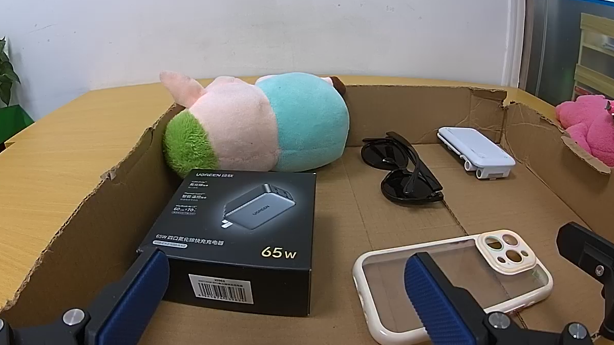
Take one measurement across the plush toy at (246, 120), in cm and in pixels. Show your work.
Actual size ≈ 15.3 cm
Edge pixels: (168, 124), (348, 116)
Apparent size = √((348 - 168)² + (124 - 116)²) = 180 px
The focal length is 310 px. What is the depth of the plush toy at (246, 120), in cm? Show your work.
Depth = focal length × actual size / apparent size = 310 × 15.3 / 180 = 26.4 cm
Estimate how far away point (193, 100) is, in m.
0.245
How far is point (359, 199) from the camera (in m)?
0.258
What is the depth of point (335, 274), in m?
0.183
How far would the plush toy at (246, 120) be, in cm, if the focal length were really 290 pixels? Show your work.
Depth = focal length × actual size / apparent size = 290 × 15.3 / 180 = 24.6 cm
